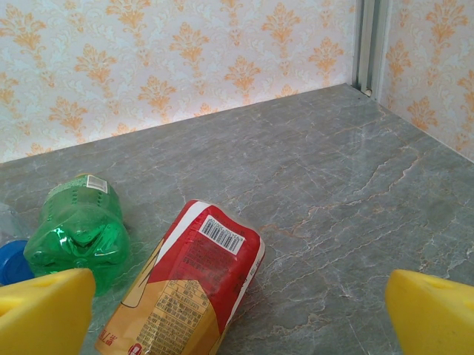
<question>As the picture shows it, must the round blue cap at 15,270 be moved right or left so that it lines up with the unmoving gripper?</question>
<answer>Right.</answer>
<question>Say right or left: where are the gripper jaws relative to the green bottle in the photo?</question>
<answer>Right.</answer>
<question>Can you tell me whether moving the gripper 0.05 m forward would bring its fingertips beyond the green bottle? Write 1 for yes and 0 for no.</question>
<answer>0</answer>
